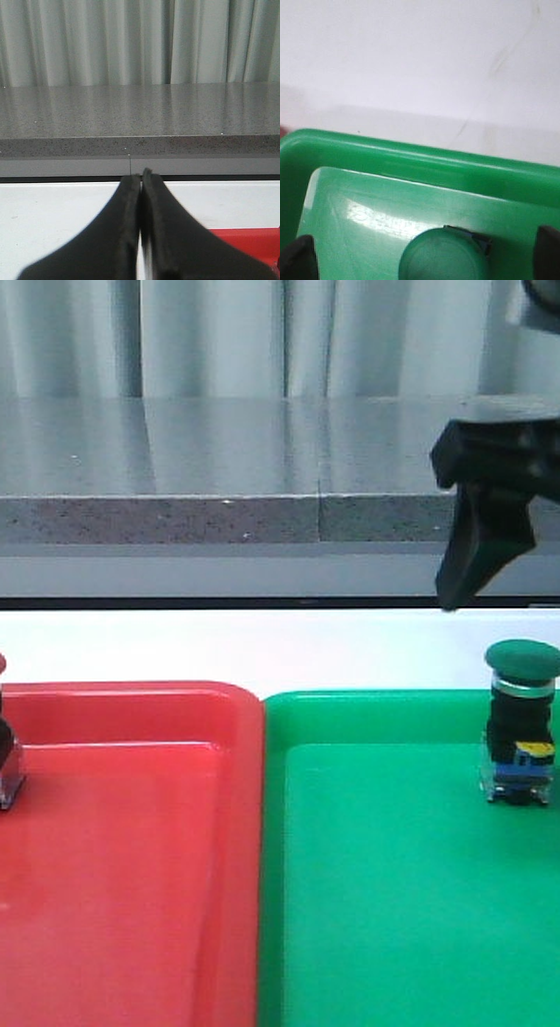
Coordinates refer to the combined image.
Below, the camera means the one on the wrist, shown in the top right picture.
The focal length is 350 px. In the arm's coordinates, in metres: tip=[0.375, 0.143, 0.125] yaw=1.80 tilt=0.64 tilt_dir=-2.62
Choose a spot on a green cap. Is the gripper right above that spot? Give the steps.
Green cap: at (445, 275)
Going straight down, the gripper lands at: (446, 256)
Gap right in the picture ≈ -0.001 m
Gap up in the picture ≈ -0.008 m
Picture right, in the arm's axes = (cos(yaw), sin(yaw)) = (cos(1.80), sin(1.80)) = (-0.227, 0.974)
Picture up, in the arm's axes = (-sin(yaw), cos(yaw)) = (-0.974, -0.227)
Move = gap right × picture right + gap up × picture up = -0.001 × (-0.227, 0.974) + (-0.008) × (-0.974, -0.227) = (0.008, 0.001) m
New position = tip + move = (0.375, 0.143) + (0.008, 0.001) = (0.383, 0.144) m
Distance to move = √(0.008² + 0.001²) = 0.008 m
Lined up (within 0.02 m)? 0.008 < 0.02, so yes
